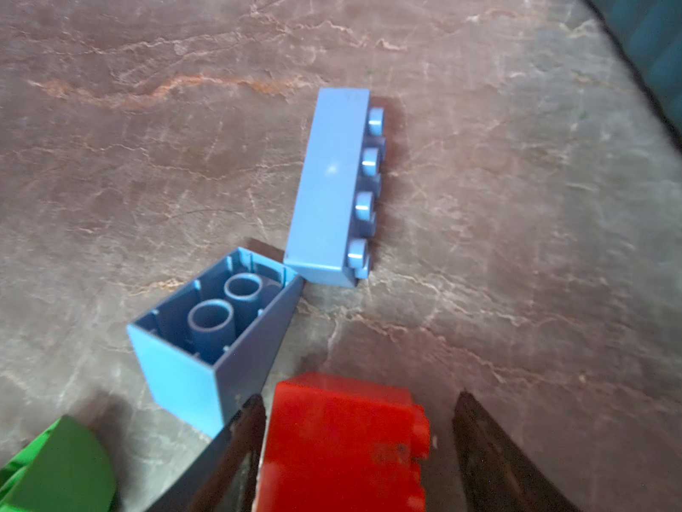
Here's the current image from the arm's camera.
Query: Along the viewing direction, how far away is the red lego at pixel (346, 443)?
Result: Looks like 8 centimeters.
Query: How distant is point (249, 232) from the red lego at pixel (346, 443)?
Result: It comes to 9 centimeters.
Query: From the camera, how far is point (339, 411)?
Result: Around 8 centimeters.
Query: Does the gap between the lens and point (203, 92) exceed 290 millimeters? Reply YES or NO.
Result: NO
